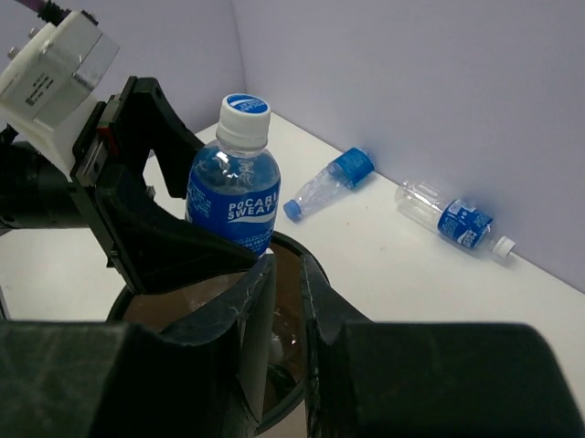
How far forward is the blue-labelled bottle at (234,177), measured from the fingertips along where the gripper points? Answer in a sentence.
To be level with the blue-labelled bottle at (234,177), the gripper must still advance 81 millimetres.
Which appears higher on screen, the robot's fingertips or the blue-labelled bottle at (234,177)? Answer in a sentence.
In the image, the blue-labelled bottle at (234,177) appears higher than the robot's fingertips.
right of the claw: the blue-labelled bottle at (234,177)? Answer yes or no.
no
